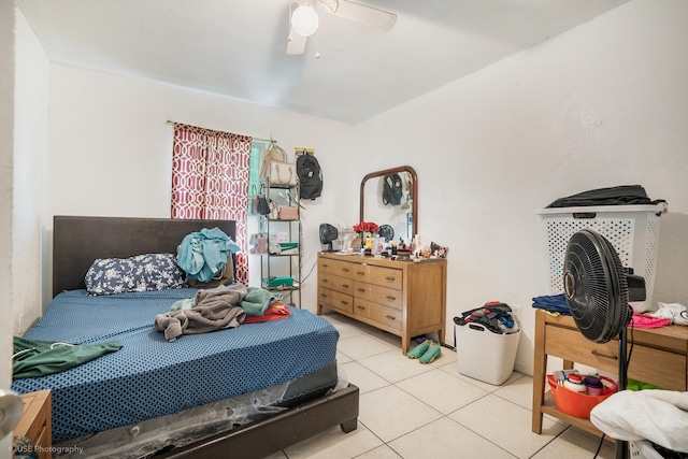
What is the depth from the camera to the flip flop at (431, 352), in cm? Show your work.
Edges: (435, 342), (423, 364)
Actual size across the view ≈ 21.8 cm
Apparent size = √((435 - 423)² + (364 - 342)²) = 25 px
Focal length ≈ 300 px
Depth = focal length × actual size / apparent size = 300 × 21.8 / 25 = 261.6 cm
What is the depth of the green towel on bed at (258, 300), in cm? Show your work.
Edges: (243, 299), (280, 299)
Actual size across the view ≈ 21.7 cm
Apparent size = 280 - 243 = 37 px
Depth = focal length × actual size / apparent size = 300 × 21.7 / 37 = 175.9 cm
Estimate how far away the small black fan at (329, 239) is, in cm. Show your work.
Edges: (329, 223), (329, 251)
Actual size across the view ≈ 35.3 cm
Apparent size = 251 - 223 = 28 px
Depth = focal length × actual size / apparent size = 300 × 35.3 / 28 = 378.2 cm
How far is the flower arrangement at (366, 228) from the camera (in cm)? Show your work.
Edges: (352, 227), (379, 227)
Actual size across the view ≈ 31.9 cm
Apparent size = 379 - 352 = 27 px
Depth = focal length × actual size / apparent size = 300 × 31.9 / 27 = 354.4 cm
